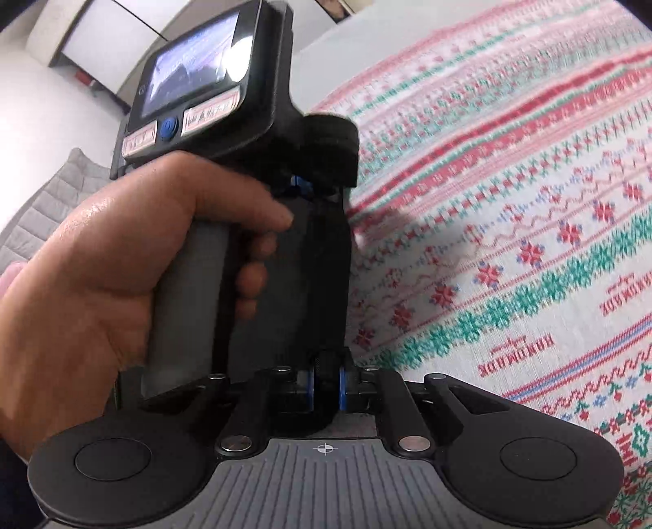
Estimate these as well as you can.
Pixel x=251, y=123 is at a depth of 4 inches.
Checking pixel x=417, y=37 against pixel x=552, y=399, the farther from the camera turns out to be pixel x=417, y=37.
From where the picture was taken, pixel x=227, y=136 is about 4 inches away.
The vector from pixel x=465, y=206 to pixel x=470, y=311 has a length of 3 inches.
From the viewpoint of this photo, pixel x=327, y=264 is 8 inches away.
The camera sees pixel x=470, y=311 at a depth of 6 inches.
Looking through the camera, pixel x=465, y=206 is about 7 inches away.
